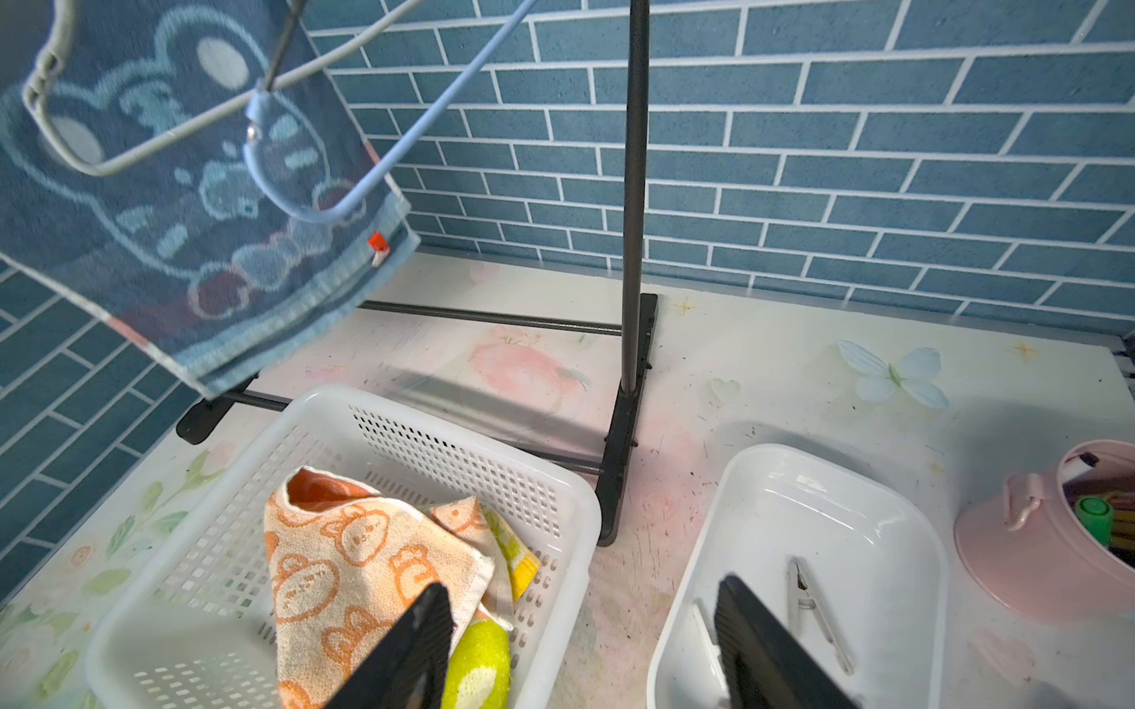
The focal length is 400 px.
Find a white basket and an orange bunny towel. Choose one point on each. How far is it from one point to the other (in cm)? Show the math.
White basket: pixel (183, 643), depth ~ 34.8 cm
Orange bunny towel: pixel (356, 552), depth ~ 34.5 cm
Offset in the image plane ~ 17.2 cm
Depth offset = 34.8 - 34.5 = 0.3 cm
Straight-line distance = sqrt(offset in the image plane**2 + depth offset**2) = sqrt(17.2**2 + 0.3**2) = 17.2 cm
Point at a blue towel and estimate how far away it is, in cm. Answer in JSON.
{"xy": [171, 249], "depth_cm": 33.5}
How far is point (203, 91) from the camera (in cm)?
32.7
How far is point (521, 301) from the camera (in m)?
0.62
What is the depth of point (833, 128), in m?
0.41
